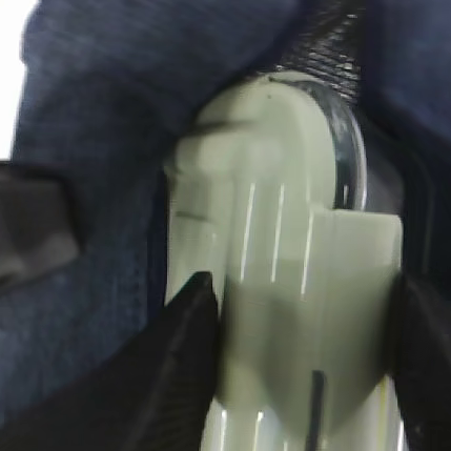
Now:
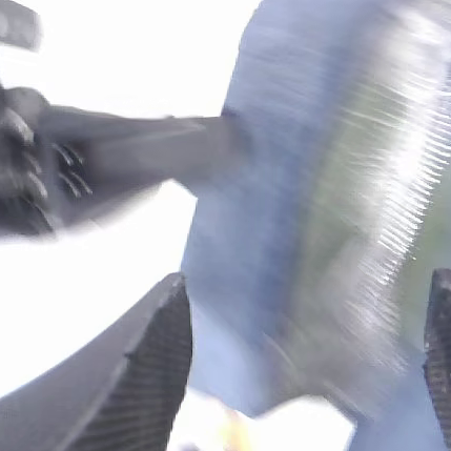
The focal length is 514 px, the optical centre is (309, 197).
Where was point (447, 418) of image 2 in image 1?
on the gripper
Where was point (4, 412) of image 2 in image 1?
on the gripper
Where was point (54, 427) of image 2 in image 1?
on the gripper
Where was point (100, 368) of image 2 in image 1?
on the gripper
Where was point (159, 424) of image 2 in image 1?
on the gripper
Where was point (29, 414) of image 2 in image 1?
on the gripper
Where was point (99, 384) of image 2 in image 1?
on the gripper
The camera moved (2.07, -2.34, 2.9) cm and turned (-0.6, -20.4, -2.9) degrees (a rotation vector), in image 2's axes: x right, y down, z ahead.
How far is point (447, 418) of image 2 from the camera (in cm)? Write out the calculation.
Match in image 1: it moves with the camera, so can't triangulate
Depth ≈ 10.5 cm
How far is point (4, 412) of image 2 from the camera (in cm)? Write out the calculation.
Match in image 1: it moves with the camera, so can't triangulate
Depth ≈ 6.7 cm
